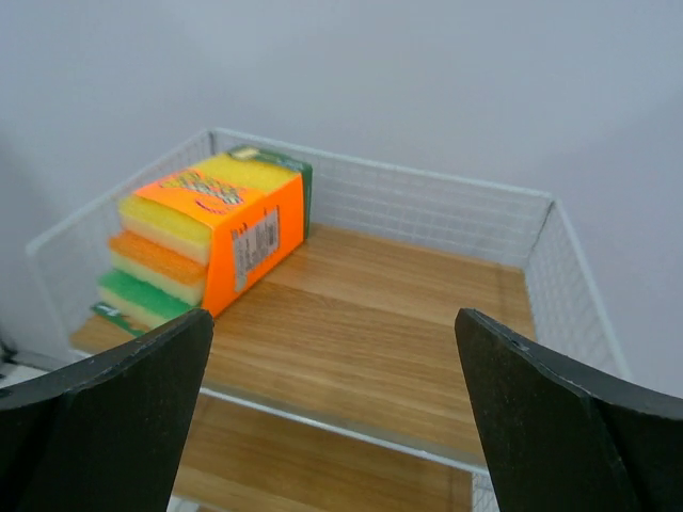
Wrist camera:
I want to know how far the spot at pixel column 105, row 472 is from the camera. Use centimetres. Somewhere near 8 cm.
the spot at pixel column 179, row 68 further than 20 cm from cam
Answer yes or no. yes
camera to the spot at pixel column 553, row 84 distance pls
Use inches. Approximately 13 in.
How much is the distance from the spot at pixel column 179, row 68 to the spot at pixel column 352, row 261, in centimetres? About 24 cm.
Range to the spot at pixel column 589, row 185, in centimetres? Maybe 37 cm.
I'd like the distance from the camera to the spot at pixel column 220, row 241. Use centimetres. It's 25 cm away.
